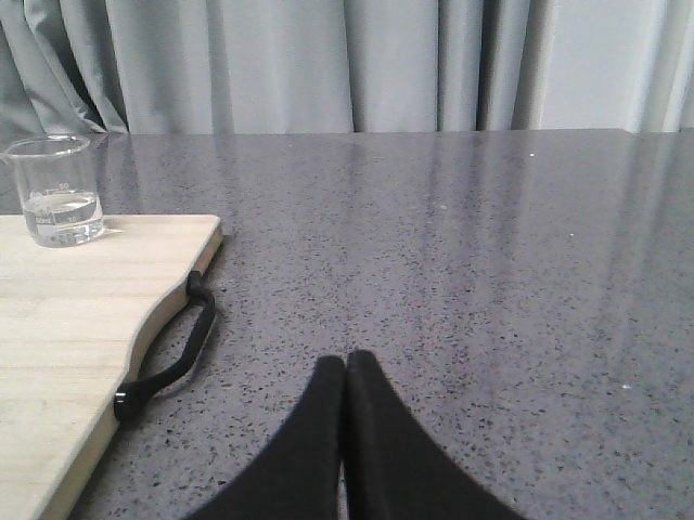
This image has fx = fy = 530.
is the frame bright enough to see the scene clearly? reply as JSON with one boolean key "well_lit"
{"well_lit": true}

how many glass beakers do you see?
just one

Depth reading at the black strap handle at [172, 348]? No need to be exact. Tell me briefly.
Its depth is about 11 inches.

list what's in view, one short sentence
A clear beaker with some liquid, a light wooden board or tray with a black handle, a speckled grey countertop, a pale curtain and a dark gripper tip at the bottom.

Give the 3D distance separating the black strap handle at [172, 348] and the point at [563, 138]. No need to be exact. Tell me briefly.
Best guess: 22 inches.

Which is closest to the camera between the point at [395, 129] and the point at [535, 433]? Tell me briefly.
The point at [535, 433] is nearer.

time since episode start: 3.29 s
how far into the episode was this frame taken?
3.29 s

